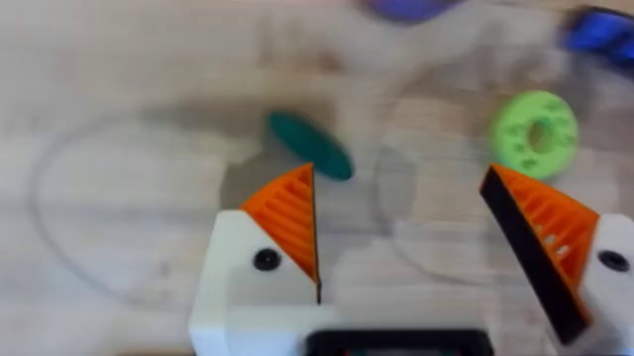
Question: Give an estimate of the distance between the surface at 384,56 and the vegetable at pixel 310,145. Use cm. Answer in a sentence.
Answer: The real-world distance between the surface at 384,56 and the vegetable at pixel 310,145 is approximately 12.5 cm.

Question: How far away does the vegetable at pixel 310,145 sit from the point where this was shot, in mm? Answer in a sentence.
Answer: Looking through the camera, the vegetable at pixel 310,145 is about 321 mm away.

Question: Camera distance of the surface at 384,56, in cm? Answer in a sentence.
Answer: The distance from the camera to the surface at 384,56 is 35.8 cm.

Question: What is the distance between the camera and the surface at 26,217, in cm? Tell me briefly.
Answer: The depth of the surface at 26,217 is 28.9 cm.

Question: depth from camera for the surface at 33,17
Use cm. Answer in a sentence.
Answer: Relative to the camera, the surface at 33,17 sits at a depth of 29.4 cm.

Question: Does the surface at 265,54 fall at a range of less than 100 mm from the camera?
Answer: No

